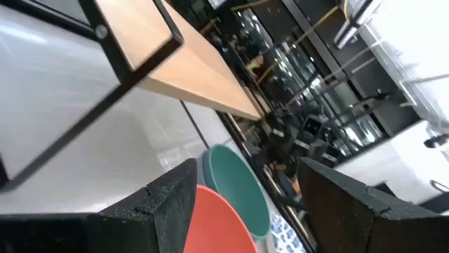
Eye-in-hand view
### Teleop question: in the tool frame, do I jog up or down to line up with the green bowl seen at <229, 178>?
down

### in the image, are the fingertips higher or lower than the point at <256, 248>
higher

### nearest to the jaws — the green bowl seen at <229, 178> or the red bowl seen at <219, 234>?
red bowl

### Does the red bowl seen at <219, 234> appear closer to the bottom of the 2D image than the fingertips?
yes

